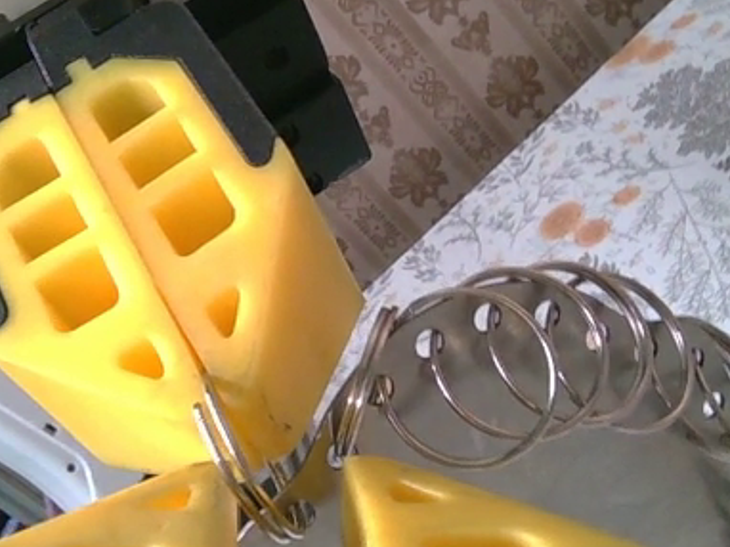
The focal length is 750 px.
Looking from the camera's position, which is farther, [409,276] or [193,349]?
[409,276]

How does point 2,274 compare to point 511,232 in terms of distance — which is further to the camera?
point 511,232

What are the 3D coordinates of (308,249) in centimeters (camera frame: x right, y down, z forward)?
(-0.8, -0.3, 10.3)

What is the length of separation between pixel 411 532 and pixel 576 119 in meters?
0.690

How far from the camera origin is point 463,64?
2.582 feet

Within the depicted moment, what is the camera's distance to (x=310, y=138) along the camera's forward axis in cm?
16.3

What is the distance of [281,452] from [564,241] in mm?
539

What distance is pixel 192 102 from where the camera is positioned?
107 millimetres

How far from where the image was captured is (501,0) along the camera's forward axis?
77.3cm

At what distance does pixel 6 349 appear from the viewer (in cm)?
9.6

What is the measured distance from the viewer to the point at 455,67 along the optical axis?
2.581ft

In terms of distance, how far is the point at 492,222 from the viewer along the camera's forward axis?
69.5 centimetres

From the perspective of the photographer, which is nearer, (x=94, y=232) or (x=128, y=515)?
(x=128, y=515)

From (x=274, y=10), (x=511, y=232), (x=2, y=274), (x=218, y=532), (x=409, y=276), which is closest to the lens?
(x=218, y=532)

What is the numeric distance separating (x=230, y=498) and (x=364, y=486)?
1.5 cm

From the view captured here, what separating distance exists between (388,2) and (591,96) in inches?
8.56

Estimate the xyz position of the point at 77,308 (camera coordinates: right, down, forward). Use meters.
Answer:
(-0.041, 0.005, 0.103)

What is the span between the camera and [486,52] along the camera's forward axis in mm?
790

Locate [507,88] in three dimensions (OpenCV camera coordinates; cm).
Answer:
(15.3, -19.9, 81.1)

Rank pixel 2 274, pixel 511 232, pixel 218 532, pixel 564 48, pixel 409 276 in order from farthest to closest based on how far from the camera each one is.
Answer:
pixel 564 48
pixel 409 276
pixel 511 232
pixel 2 274
pixel 218 532

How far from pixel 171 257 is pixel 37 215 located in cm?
2.4

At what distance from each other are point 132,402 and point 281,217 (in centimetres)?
3.0

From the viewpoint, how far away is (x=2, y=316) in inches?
3.85
